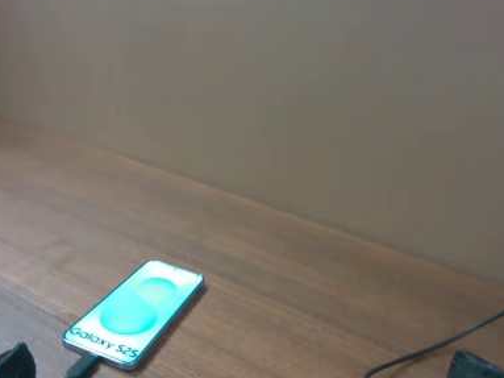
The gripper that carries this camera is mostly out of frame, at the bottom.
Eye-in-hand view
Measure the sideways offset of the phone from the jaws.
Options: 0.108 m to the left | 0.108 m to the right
0.108 m to the left

